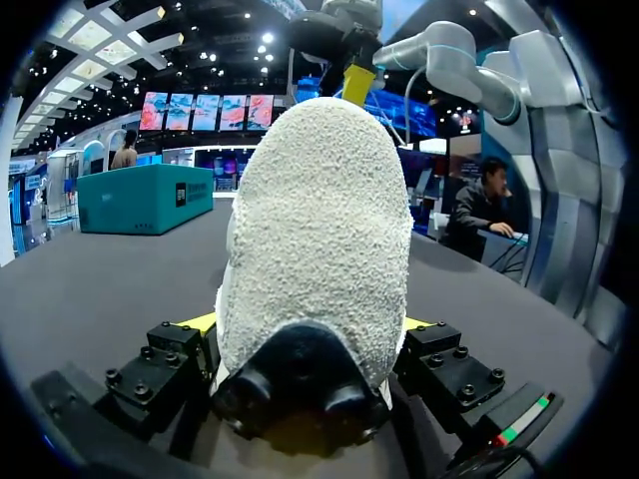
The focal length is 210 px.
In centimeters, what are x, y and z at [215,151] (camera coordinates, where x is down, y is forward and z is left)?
(-223.1, 463.4, 247.9)

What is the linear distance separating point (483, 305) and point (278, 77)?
5860 millimetres

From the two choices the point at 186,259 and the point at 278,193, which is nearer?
the point at 278,193

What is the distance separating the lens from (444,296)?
197 mm

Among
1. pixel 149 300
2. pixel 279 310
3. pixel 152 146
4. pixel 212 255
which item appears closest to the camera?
pixel 279 310

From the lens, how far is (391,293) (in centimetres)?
6.4

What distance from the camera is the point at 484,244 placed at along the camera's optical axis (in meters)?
0.928

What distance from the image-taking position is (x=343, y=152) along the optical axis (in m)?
0.067

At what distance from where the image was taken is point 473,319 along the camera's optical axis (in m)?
0.150

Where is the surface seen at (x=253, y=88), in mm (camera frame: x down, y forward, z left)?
(-3801, 4186, 1506)

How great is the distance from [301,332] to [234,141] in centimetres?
554.9

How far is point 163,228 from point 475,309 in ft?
1.686

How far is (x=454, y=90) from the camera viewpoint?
0.308 meters

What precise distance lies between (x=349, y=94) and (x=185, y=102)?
19.649 feet

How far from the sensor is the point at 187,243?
1.017ft

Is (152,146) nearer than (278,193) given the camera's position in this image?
No

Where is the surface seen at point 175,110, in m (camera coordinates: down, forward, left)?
(-3.311, 3.815, 3.536)

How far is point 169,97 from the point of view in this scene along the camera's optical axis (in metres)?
3.606

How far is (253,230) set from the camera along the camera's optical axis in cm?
6.5

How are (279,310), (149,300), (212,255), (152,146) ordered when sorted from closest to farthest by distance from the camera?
(279,310) < (149,300) < (212,255) < (152,146)

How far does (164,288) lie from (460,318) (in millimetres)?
292

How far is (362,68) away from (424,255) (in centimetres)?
31.5

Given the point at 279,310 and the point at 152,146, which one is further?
the point at 152,146
